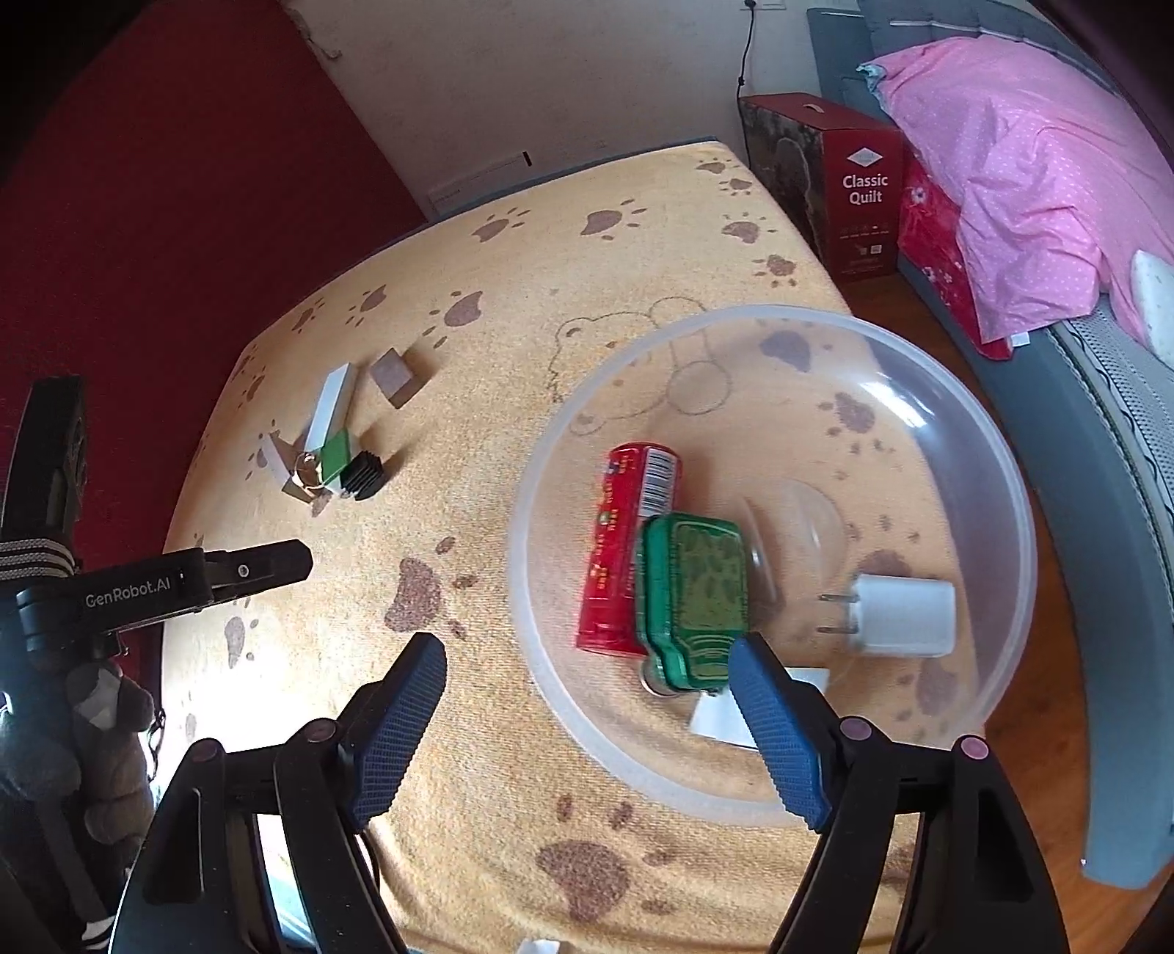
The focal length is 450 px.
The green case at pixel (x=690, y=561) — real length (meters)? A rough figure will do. ~0.06 m.
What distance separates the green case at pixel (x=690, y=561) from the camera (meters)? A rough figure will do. ~0.16 m.
